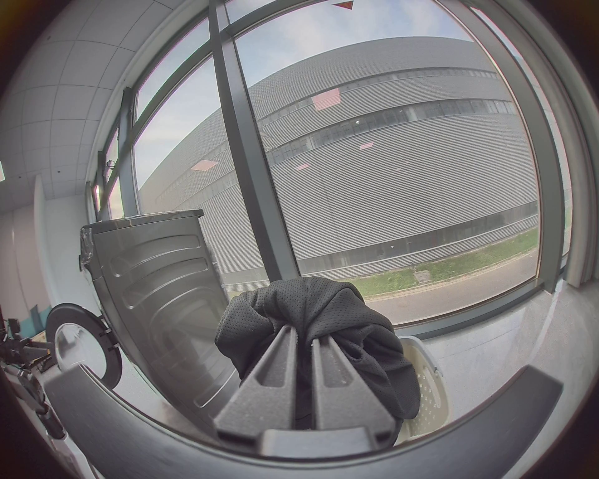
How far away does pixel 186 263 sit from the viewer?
0.380 metres

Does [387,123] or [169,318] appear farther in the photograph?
[387,123]

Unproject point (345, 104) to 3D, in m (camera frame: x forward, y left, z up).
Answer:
(0.509, -0.179, 0.530)

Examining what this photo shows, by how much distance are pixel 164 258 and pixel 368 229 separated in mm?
684

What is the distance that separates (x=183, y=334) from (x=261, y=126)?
81.2cm

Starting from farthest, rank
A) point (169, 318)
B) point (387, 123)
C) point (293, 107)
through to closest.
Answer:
1. point (293, 107)
2. point (387, 123)
3. point (169, 318)

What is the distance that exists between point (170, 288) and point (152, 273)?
5.8 cm

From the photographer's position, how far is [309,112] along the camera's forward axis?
557 millimetres

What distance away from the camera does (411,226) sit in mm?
573

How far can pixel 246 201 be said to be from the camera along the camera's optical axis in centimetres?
60.7

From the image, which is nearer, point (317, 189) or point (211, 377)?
point (211, 377)

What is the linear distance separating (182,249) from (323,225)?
521 mm

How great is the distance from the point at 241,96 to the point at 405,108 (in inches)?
26.81

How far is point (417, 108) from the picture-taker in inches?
16.61

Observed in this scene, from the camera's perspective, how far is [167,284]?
1.039 ft

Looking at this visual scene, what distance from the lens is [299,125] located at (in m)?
0.586

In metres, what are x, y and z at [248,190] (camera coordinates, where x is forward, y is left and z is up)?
(0.587, 0.194, 0.187)

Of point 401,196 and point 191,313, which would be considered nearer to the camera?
point 191,313

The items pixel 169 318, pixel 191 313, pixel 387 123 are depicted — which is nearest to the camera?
pixel 169 318

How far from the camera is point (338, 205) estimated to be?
64.1 cm

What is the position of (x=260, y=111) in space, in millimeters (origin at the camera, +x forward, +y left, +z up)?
(600, 175, 574)

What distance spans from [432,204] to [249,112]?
0.861 metres

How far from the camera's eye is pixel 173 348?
28.4 cm
